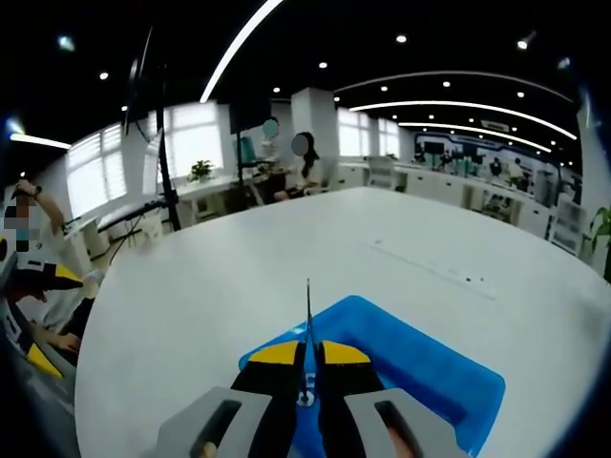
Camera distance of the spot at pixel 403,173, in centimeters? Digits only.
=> 241.8
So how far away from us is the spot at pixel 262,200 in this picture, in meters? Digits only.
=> 2.262
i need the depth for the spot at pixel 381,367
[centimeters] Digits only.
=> 15.2
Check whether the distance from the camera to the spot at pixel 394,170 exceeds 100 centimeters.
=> Yes
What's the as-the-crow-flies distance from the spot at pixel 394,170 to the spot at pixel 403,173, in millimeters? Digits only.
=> 128
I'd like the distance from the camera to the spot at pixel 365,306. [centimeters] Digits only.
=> 17.0
